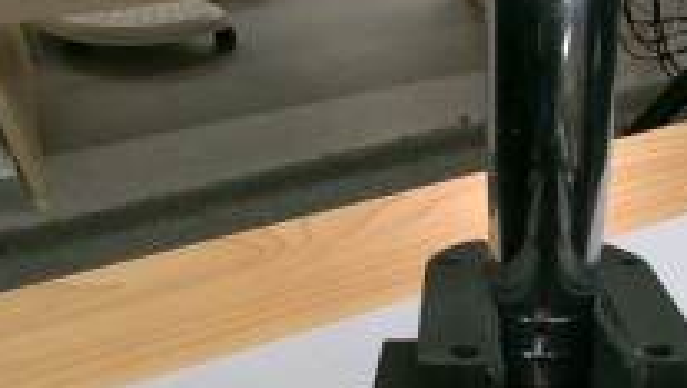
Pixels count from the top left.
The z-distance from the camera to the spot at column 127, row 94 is 168 cm.
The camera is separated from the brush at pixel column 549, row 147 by 8 cm.
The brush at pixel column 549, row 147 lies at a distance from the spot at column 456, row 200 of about 32 cm.
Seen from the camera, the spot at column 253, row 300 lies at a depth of 35 cm.
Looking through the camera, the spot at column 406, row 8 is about 200 cm away.
